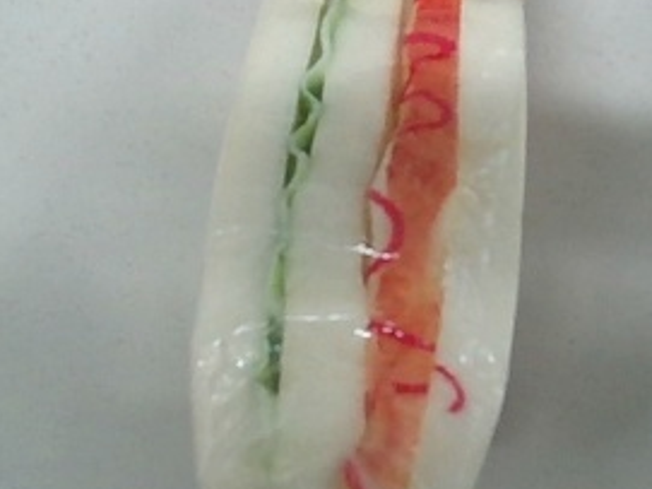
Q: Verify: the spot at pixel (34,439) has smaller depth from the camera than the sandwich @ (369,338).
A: Nope.
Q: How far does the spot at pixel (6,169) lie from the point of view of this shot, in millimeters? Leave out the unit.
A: 229
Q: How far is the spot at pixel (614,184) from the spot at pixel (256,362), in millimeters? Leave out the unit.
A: 118
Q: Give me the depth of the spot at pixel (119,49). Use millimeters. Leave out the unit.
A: 217
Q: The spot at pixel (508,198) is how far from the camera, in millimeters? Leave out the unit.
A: 138
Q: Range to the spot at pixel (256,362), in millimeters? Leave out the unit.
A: 128
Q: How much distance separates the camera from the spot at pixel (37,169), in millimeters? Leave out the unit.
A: 228
